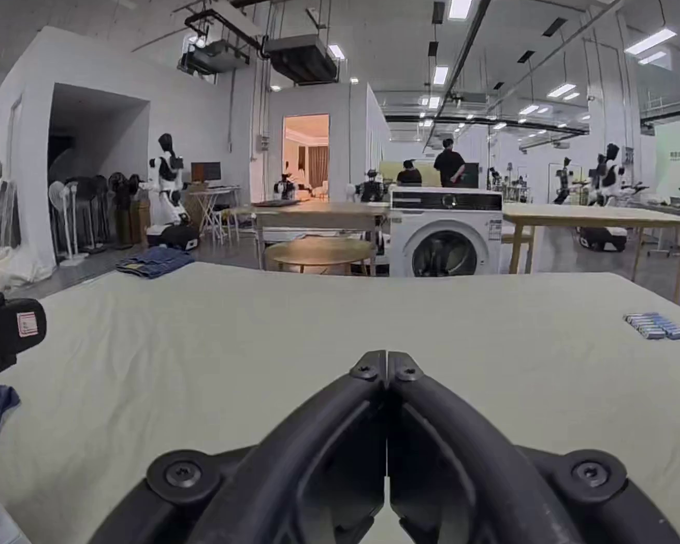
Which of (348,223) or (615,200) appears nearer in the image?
(348,223)

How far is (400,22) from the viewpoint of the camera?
548.2cm

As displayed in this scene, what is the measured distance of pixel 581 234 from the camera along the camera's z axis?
324.9 centimetres

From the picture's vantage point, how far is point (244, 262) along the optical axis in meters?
3.323

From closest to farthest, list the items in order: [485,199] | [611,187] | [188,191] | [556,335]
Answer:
1. [556,335]
2. [485,199]
3. [611,187]
4. [188,191]

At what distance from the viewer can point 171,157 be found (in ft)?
10.730

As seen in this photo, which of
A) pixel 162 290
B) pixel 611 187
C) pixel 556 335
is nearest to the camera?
pixel 556 335

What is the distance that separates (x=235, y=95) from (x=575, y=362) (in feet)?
22.668

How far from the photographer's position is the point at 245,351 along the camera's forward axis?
1.861 feet

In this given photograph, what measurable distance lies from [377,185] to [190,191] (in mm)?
3525

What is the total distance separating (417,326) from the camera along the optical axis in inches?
25.70

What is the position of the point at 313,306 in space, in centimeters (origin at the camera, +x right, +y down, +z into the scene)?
(-7.1, 9.3, 78.0)

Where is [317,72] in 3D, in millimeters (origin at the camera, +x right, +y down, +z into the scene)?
(-597, -3985, 5040)

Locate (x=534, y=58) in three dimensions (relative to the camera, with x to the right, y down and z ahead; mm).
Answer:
(5575, -6164, 5690)

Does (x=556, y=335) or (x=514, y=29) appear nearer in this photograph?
(x=556, y=335)

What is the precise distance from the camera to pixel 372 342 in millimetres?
600

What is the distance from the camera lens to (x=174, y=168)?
10.925 ft

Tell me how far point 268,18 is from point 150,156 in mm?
3636

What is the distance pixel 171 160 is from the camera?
10.717 feet

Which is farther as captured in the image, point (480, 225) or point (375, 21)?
point (375, 21)

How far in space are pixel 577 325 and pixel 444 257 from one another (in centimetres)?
95.7

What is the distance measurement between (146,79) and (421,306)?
5.485 metres

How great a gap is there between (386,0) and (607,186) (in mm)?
5993
